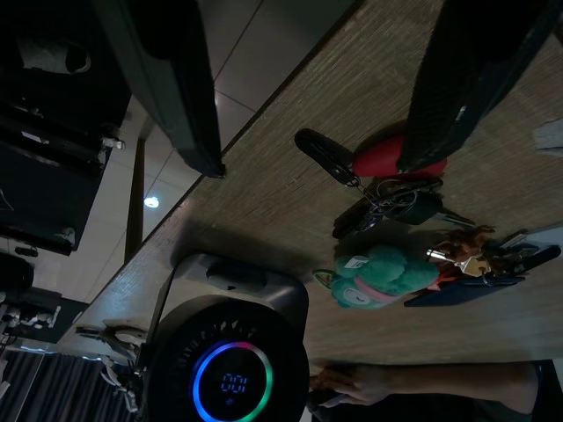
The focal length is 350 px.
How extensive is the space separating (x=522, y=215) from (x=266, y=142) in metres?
0.190

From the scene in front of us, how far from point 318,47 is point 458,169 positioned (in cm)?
11.6

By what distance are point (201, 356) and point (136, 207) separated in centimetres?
94.6

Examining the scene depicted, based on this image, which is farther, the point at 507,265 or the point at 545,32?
the point at 507,265

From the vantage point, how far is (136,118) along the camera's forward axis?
118.9 centimetres

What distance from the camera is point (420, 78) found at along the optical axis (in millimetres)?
92

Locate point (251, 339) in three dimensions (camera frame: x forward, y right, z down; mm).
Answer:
(285, -28, 103)

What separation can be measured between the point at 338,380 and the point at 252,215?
652mm

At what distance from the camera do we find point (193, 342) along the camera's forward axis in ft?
0.861

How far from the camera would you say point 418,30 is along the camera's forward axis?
0.470 feet

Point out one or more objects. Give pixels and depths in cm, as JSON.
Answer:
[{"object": "red-tagged keys", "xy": [378, 158], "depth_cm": 19.8}]

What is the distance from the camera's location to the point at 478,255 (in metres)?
0.289

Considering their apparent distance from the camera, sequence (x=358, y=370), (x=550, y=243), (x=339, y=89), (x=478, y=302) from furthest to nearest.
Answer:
(x=358, y=370) → (x=478, y=302) → (x=550, y=243) → (x=339, y=89)

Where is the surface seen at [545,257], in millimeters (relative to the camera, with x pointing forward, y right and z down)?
(290, 212, 37)

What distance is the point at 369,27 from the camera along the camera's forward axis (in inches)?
5.61

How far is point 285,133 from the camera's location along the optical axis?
0.637ft

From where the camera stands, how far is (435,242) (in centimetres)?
29.0

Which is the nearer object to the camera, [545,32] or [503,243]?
[545,32]
